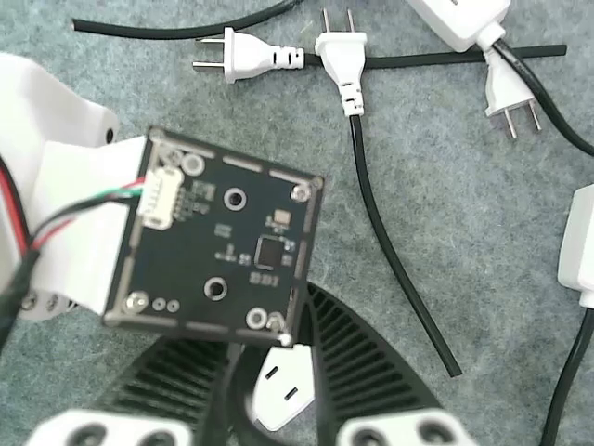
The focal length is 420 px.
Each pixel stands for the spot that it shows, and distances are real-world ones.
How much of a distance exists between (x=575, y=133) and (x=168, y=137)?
0.21 m

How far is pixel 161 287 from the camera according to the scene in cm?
8.4

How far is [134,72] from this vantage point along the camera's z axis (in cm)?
21.1

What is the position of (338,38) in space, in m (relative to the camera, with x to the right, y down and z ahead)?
(0.015, -0.086, 0.195)

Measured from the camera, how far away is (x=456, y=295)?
0.663 ft

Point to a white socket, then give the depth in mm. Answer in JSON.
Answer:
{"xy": [279, 399], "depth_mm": 180}

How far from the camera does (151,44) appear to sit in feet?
0.70

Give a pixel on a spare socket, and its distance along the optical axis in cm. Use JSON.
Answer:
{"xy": [460, 18], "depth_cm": 19.2}

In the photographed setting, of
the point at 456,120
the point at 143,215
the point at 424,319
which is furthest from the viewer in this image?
the point at 456,120

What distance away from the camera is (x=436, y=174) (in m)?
0.21

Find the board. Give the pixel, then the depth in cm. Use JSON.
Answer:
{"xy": [224, 241], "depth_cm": 8.9}

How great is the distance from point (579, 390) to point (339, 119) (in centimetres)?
17.4

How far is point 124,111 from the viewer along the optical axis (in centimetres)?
20.9

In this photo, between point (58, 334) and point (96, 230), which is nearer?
point (96, 230)

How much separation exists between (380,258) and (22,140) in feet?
0.50

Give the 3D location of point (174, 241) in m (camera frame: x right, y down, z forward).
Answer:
(-0.027, 0.004, 0.085)

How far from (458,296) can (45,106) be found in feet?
0.59

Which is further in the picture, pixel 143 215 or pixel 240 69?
pixel 240 69

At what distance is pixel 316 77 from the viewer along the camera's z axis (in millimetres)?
212

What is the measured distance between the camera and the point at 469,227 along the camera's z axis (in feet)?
0.67
